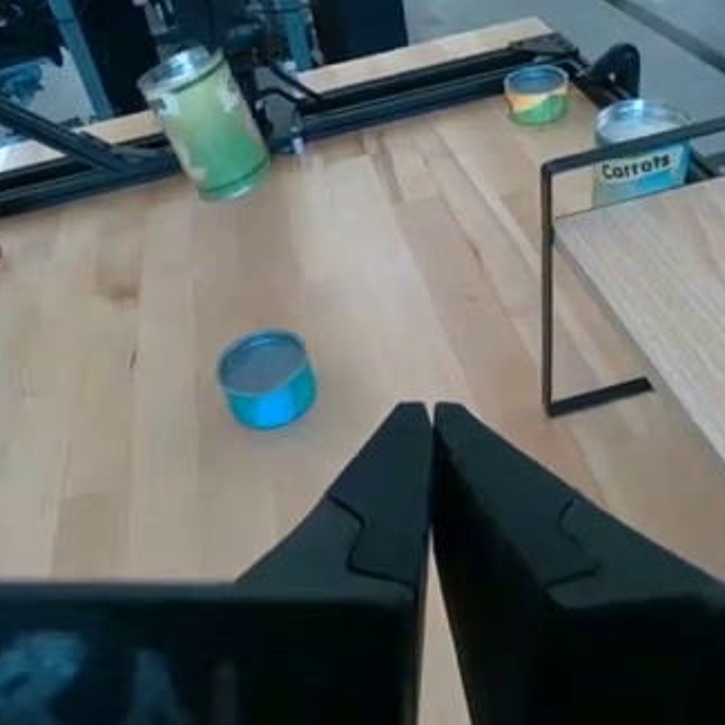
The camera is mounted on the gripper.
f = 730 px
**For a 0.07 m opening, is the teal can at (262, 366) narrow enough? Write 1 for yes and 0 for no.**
1

